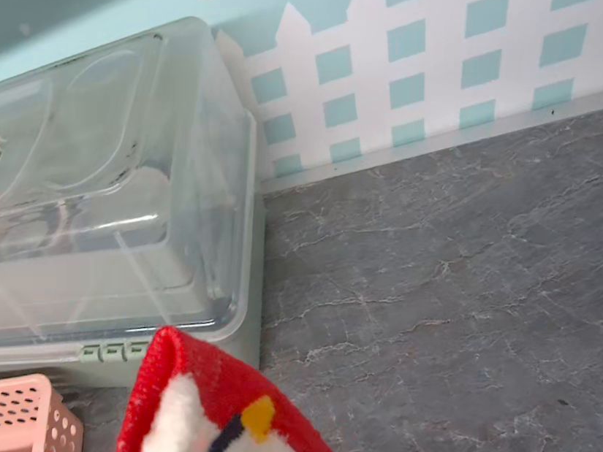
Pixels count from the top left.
**With pixel column 168, row 422 as zero, what's the depth of pixel column 310, row 33?**
413 mm

**With pixel column 14, row 249 as zero, what's the depth of pixel column 69, row 26?**
160 mm

**With pixel column 22, row 401 as zero, what's the depth of pixel column 414, row 85?**
176 mm

**Compute the depth of pixel column 532, row 79 in camera coordinates.**
575 mm

